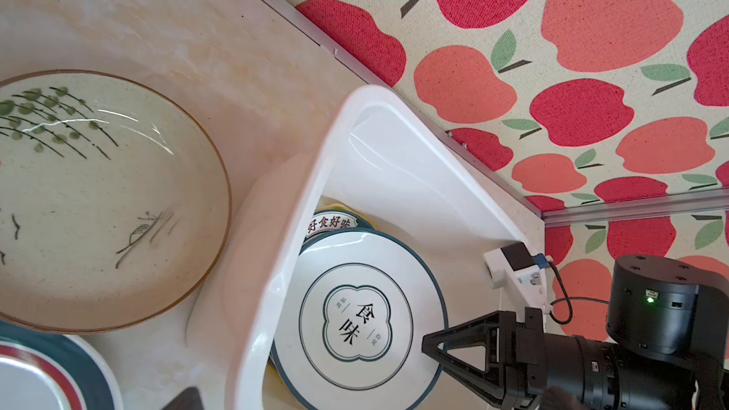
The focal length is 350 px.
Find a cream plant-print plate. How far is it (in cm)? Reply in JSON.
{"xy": [73, 182], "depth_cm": 25.8}
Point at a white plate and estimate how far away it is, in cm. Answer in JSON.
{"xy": [365, 303], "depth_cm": 33.0}
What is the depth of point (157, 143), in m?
0.296
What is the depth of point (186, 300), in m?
0.306
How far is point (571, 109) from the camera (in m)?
0.570
